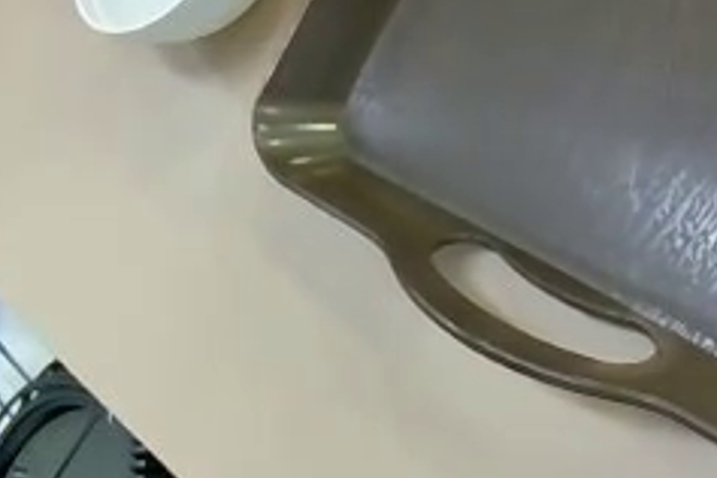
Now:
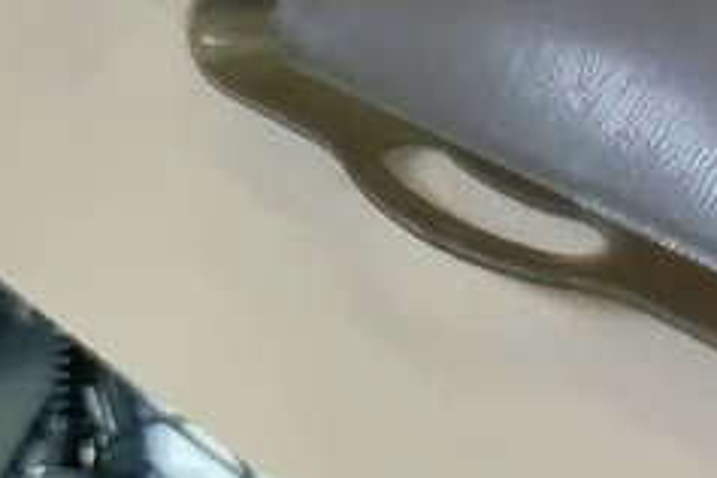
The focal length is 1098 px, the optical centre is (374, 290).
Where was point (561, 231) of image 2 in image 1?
[614, 340]
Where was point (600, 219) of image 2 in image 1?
[657, 328]
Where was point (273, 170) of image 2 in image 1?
[331, 270]
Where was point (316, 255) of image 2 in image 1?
[366, 359]
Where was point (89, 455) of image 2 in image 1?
out of view
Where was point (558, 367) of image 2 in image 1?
out of view
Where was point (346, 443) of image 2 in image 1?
out of view
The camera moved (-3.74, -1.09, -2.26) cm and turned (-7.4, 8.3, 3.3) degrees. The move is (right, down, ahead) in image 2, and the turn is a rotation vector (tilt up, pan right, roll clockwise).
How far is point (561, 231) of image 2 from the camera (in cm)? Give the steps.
Match in image 1: (614, 340)
Lens distortion: small
With the camera's turn undone = (614, 340) rotated by (7.4, -8.3, -3.3) degrees = (450, 189)
Parallax in x = 450 - 561 = -111 px
Pixels from centre = 450 - 374 = 76 px
Depth = (focal length * move right - pixels from centre * move ahead) / parallax = (1098 * (-3.74) - 76 * (-2.26)) / (-111) = (-4106.52 - (-171.76)) / (-111) = -3934.76 / (-111) = 35.4 cm
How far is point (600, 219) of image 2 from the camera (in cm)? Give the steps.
Match in image 1: (657, 328)
Lens distortion: small
With the camera's turn undone = (657, 328) rotated by (7.4, -8.3, -3.3) degrees = (491, 175)
Parallax in x = 491 - 600 = -109 px
Pixels from centre = 491 - 374 = 117 px
Depth = (focal length * move right - pixels from centre * move ahead) / parallax = (1098 * (-3.74) - 117 * (-2.26)) / (-109) = (-4106.52 - (-264.42)) / (-109) = -3842.1 / (-109) = 35.2 cm
